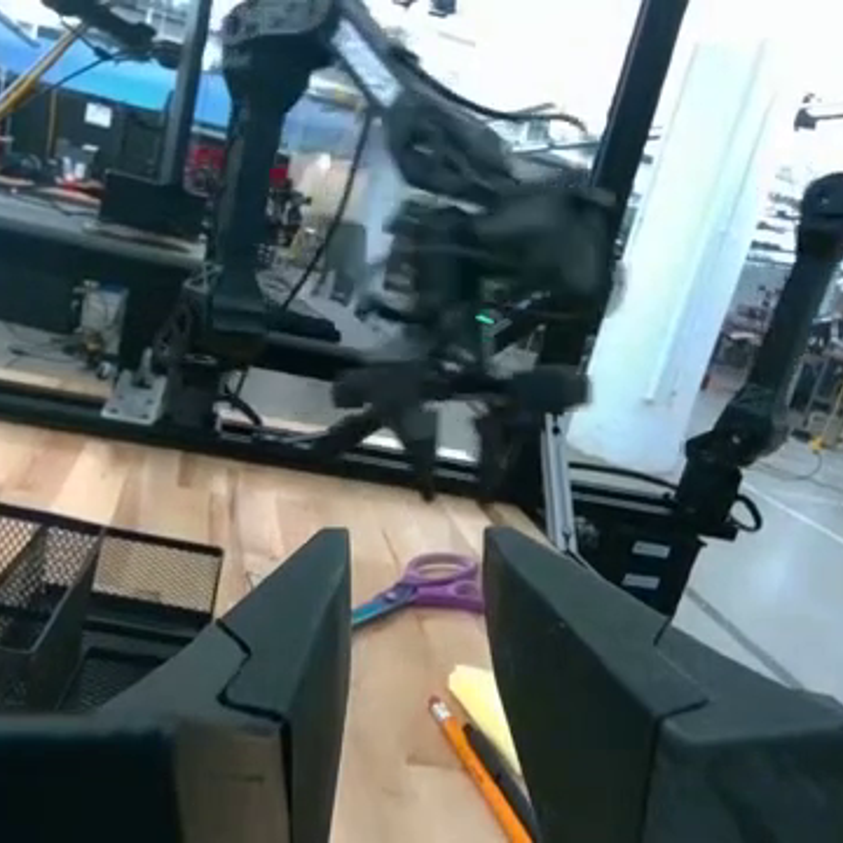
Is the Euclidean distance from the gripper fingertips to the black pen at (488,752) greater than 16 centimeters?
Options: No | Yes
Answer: Yes
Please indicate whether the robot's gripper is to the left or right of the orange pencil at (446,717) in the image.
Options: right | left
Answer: left
